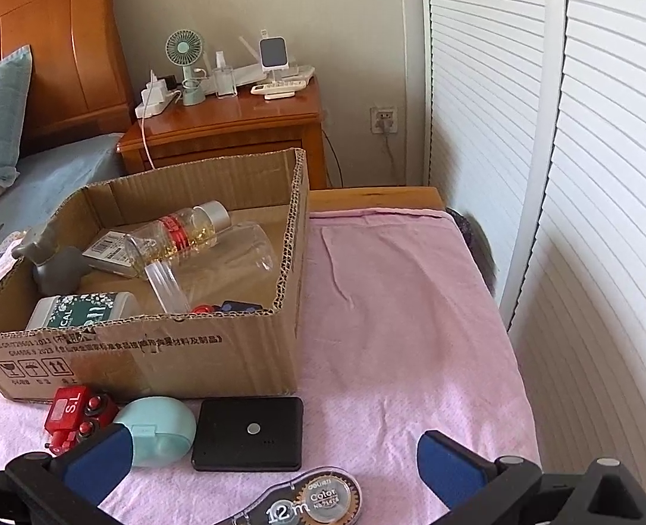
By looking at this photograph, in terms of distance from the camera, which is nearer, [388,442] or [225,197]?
[388,442]

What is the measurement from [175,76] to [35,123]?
0.430 metres

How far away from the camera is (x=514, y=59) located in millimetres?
645

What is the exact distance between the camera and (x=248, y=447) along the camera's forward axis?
24.6 cm

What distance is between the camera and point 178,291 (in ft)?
0.960

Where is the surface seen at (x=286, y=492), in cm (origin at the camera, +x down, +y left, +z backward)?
(12.7, 1.9, -22.2)

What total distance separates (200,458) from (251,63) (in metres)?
1.204

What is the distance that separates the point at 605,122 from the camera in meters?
0.391

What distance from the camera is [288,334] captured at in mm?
252

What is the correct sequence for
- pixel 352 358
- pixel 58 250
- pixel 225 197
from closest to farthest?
pixel 352 358
pixel 58 250
pixel 225 197

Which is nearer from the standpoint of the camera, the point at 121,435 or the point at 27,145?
the point at 121,435

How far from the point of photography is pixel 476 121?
89.5 centimetres

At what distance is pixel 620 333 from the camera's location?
395mm

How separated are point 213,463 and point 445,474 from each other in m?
0.175

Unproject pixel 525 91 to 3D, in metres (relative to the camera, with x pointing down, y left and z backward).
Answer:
(-0.289, -0.333, -0.635)

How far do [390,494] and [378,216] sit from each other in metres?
0.289

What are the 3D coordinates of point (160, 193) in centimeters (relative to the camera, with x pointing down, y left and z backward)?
(-7.8, 17.2, -45.3)

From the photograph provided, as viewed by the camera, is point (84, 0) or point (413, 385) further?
point (84, 0)

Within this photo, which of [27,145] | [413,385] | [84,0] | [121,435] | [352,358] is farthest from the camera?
[27,145]

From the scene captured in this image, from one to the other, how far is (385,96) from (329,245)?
103.8cm

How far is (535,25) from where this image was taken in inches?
21.25

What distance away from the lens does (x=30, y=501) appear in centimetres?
6.0

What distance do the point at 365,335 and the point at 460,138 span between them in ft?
2.814
